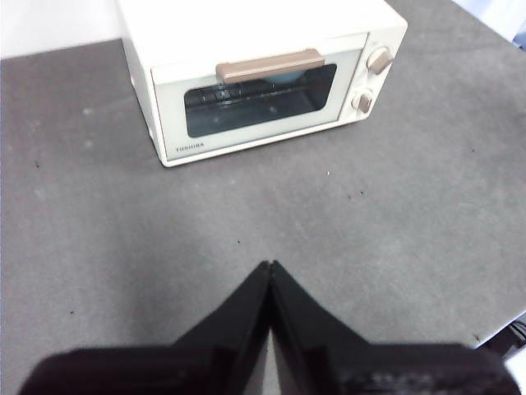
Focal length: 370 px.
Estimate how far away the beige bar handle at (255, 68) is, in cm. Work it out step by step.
Actual size ≈ 13.6 cm
Opposite edges: (216, 75), (323, 57)
Size in the image = √((323 - 216)² + (75 - 57)²) = 109 px
Distance from the camera = focal length × actual size / size in the image = 370 × 13.6 / 109 = 46.2 cm
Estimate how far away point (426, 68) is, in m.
0.80
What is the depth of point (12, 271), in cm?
46.0
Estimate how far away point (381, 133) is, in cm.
67.3
